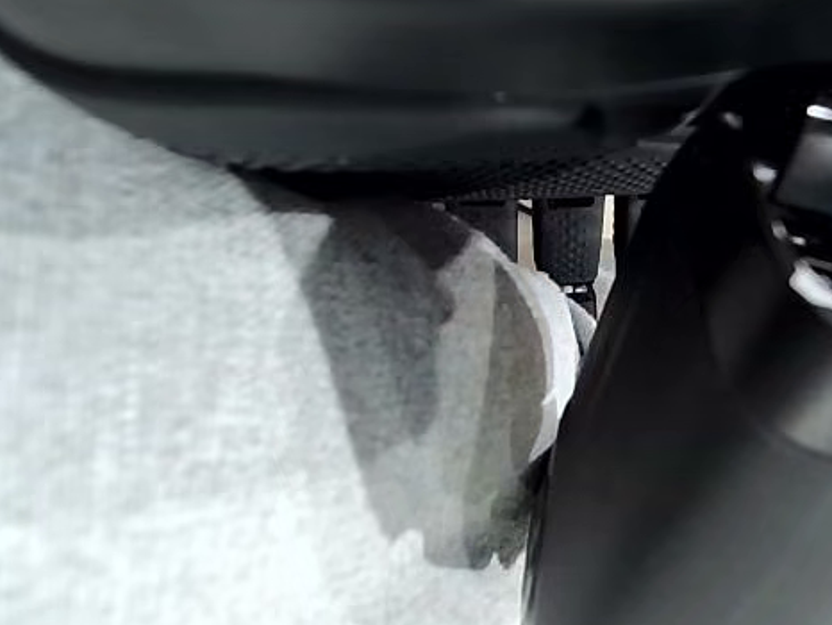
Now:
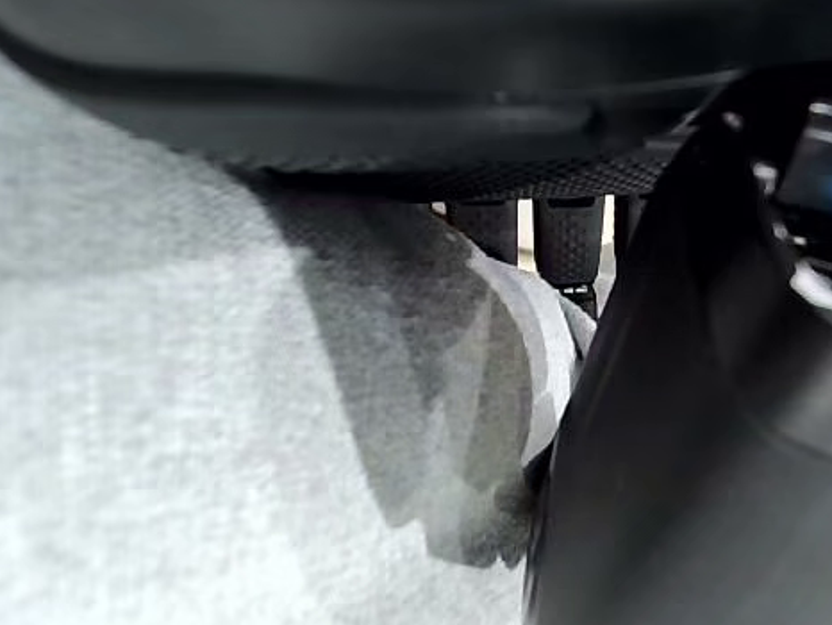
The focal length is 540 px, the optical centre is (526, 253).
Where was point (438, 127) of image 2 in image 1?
on the gripper
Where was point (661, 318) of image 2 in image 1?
on the gripper
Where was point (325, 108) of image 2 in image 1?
on the gripper
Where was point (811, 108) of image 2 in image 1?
on the gripper
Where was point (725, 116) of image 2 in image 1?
on the gripper
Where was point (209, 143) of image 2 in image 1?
on the gripper
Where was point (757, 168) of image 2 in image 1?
on the gripper
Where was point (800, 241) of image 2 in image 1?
on the gripper
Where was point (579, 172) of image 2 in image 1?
on the gripper
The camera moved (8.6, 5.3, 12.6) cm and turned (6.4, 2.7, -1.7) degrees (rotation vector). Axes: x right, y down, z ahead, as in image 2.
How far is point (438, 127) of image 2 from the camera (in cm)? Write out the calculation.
Same point in image 1: it moves with the camera, so can't triangulate
Depth ≈ 6.4 cm
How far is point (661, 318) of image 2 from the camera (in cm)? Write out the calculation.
Same point in image 1: it moves with the camera, so can't triangulate
Depth ≈ 7.1 cm
